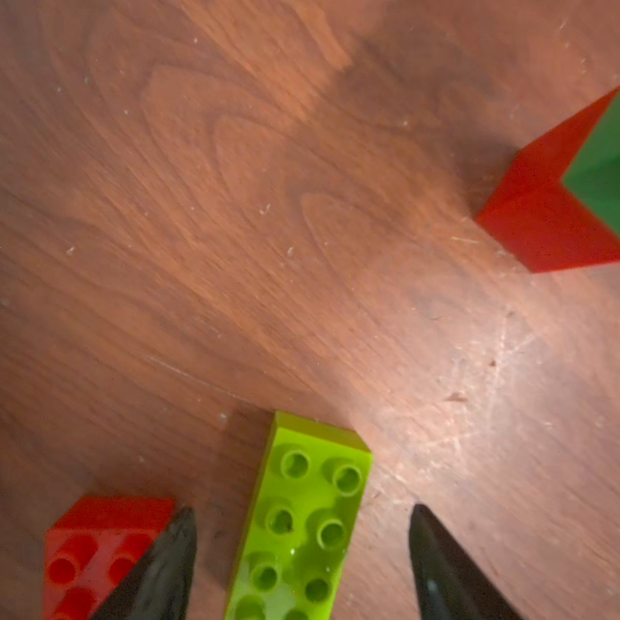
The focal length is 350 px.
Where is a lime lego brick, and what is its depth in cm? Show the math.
Position in the image: (319, 457)
Edges: (248, 514), (349, 541)
Size in pixels = √((349 − 248)² + (541 − 514)²) = 105 px
True size ≈ 3.2 cm
Depth = focal length × true size ÷ size in pixels = 350 × 3.2 ÷ 105 = 10.7 cm
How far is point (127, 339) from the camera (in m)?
0.122
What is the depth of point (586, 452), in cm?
13.9
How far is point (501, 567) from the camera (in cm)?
13.7
